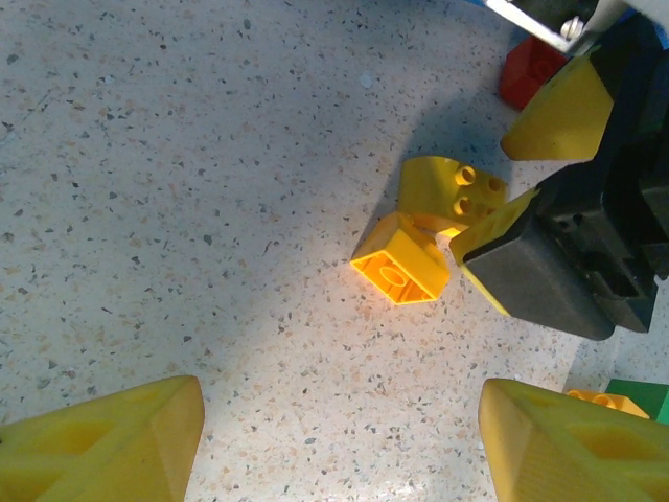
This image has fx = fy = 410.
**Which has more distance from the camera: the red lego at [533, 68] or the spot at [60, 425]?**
red lego at [533, 68]

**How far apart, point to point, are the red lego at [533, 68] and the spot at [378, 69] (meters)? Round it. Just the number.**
0.09

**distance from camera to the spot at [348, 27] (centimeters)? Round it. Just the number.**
21

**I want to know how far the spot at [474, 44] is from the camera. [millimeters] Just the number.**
247

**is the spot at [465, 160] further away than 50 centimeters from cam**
No

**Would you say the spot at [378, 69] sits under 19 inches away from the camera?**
Yes

